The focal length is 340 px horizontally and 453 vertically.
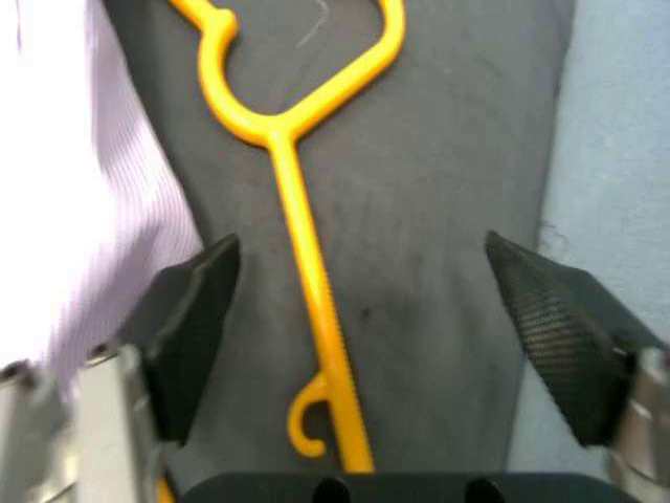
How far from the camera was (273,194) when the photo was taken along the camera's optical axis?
0.509 feet

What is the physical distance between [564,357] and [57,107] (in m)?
0.174

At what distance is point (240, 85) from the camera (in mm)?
161

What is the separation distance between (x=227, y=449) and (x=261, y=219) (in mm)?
74

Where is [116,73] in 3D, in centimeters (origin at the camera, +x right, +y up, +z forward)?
(-8.3, 5.2, 13.0)

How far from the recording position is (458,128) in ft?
0.557

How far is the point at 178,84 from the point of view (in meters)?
0.158

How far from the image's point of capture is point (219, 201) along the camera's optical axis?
15.3 centimetres

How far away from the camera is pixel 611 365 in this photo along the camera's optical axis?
74 mm

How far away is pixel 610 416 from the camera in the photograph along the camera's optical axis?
7.7 cm

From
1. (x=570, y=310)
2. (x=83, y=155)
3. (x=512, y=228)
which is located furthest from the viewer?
(x=512, y=228)

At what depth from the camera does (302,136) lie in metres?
0.158

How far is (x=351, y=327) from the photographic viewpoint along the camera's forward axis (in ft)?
0.497

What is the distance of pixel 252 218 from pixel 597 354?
126 millimetres

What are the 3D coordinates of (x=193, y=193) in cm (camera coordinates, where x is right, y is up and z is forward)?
(-6.2, 2.0, 15.2)

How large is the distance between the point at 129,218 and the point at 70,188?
21mm

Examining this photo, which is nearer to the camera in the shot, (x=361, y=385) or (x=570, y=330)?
(x=570, y=330)

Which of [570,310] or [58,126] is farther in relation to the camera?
[58,126]

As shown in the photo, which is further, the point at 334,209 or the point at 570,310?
the point at 334,209

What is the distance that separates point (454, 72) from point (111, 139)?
0.519 feet

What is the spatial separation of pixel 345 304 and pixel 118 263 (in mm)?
89

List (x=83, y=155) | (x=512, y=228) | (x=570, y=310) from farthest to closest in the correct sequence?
1. (x=512, y=228)
2. (x=83, y=155)
3. (x=570, y=310)

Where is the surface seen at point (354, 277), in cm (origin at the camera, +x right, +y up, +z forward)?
(1.0, -0.8, 15.4)
